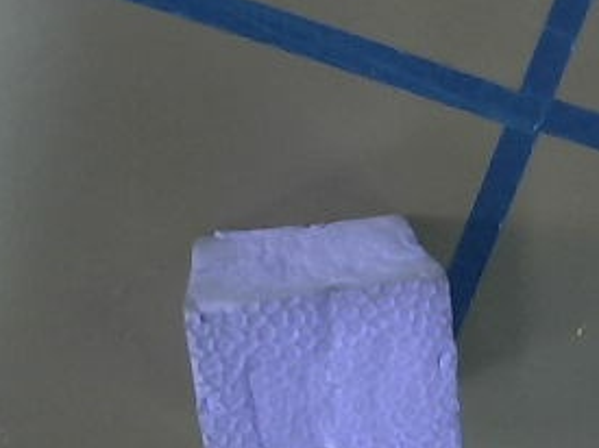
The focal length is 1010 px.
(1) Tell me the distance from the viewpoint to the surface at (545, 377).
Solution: approximately 0.29 metres
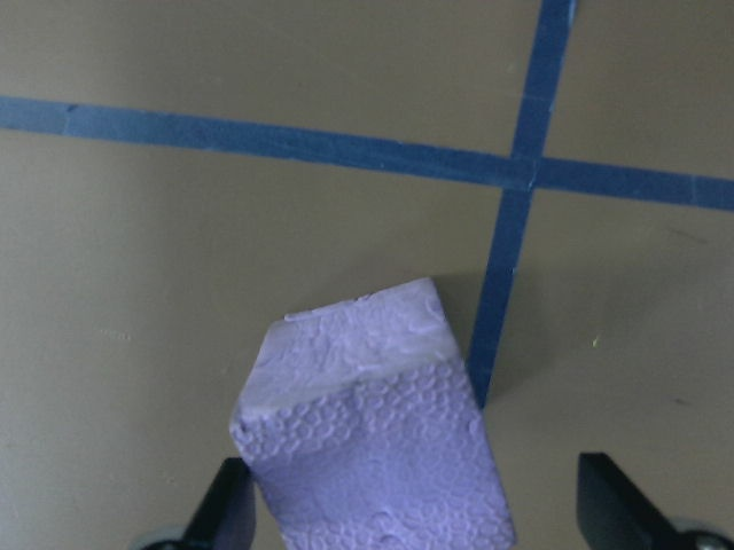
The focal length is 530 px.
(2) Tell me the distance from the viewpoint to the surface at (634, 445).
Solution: approximately 0.20 metres
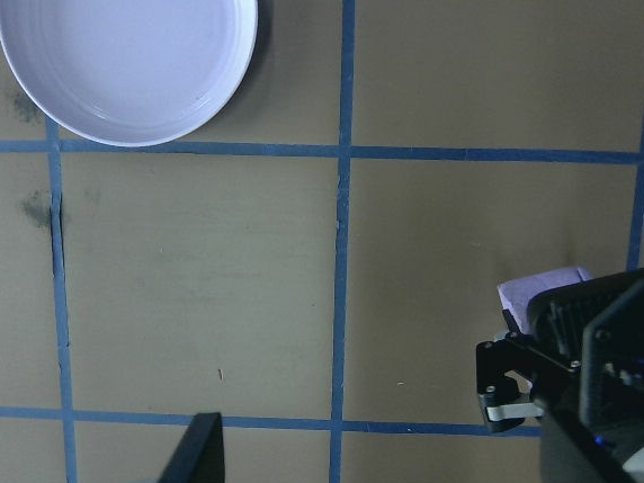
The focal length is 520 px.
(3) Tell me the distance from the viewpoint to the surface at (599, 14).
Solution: approximately 0.39 metres
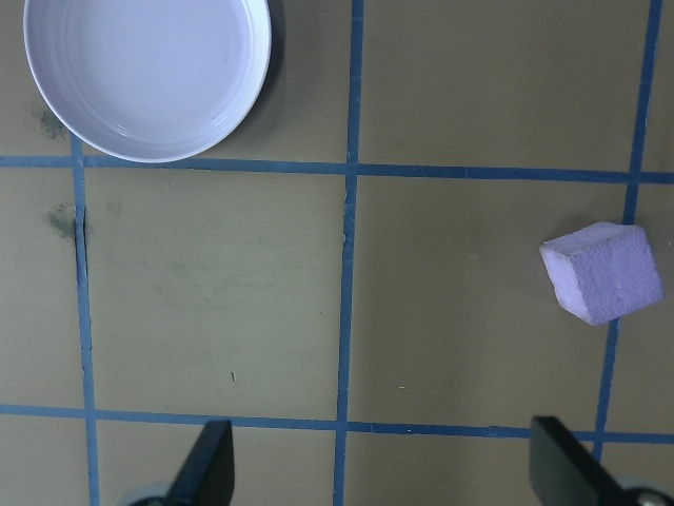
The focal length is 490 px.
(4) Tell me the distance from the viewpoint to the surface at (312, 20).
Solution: approximately 0.40 metres
